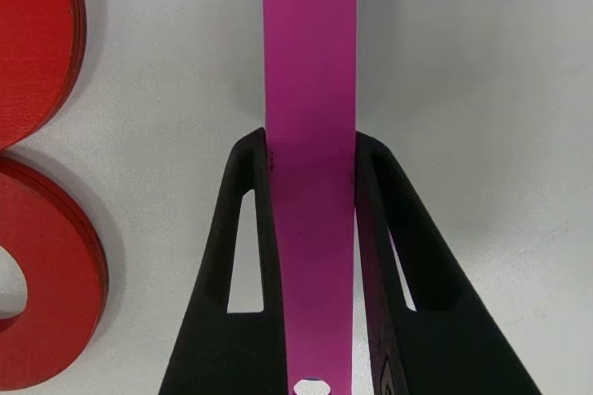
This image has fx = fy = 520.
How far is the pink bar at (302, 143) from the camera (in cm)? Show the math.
Actual span ~ 1.9 cm
Endpoints: (266, 143), (355, 143)
Span in the image = 355 - 266 = 89 px
Distance from the camera = focal length * actual span / span in the image = 520 * 1.9 / 89 = 11.1 cm
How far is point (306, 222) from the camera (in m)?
0.117
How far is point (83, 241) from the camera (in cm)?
13.6
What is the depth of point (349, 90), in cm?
10.8
